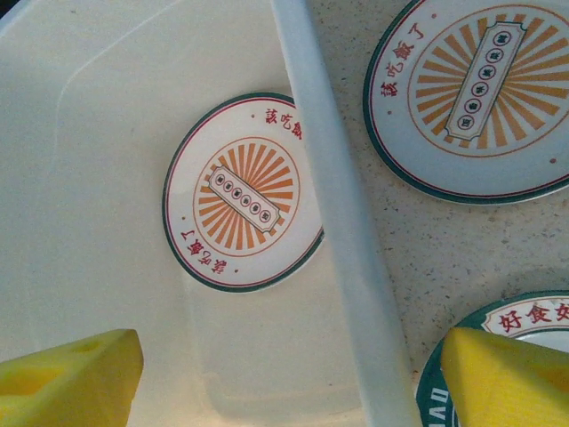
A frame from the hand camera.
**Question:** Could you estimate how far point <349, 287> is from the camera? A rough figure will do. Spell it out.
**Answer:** one hundred five millimetres

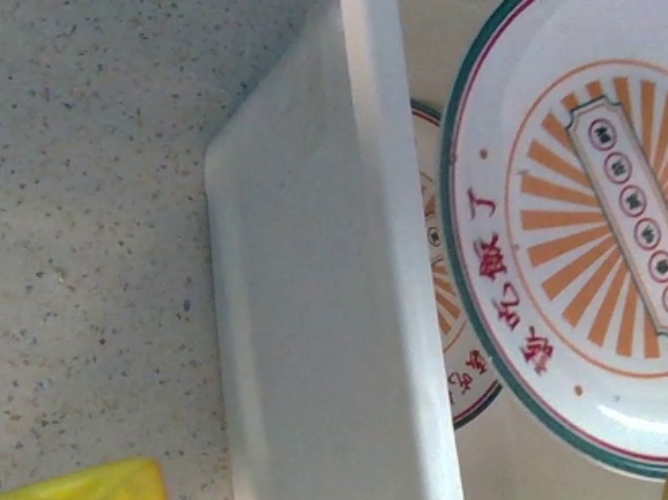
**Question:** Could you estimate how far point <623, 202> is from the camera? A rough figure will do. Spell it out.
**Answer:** two hundred ten millimetres

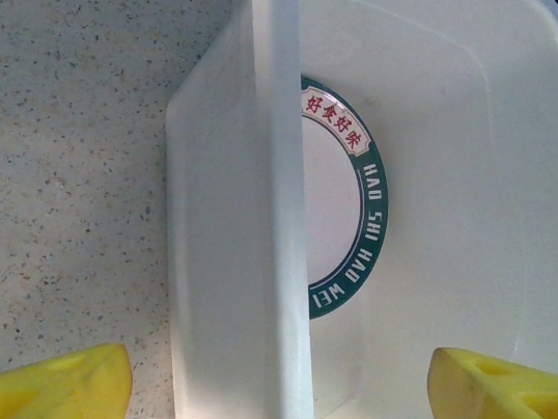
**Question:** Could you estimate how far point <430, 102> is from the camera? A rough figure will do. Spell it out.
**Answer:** three hundred eighteen millimetres

